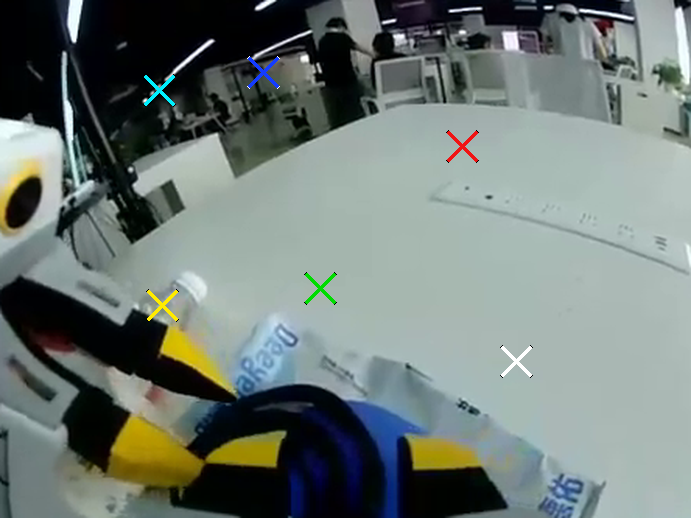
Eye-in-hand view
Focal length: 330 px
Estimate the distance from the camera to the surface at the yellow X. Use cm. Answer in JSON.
{"result_cm": 23.2}
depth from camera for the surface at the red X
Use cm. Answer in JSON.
{"result_cm": 49.7}
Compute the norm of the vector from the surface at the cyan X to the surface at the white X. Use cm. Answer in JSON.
{"result_cm": 578.4}
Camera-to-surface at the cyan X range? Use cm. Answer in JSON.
{"result_cm": 415.4}
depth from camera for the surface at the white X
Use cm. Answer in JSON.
{"result_cm": 16.8}
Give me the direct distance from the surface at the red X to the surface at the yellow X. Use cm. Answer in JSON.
{"result_cm": 48.6}
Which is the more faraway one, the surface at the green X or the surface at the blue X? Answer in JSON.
{"result": "surface at the blue X"}
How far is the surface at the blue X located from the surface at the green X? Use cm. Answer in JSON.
{"result_cm": 557.1}
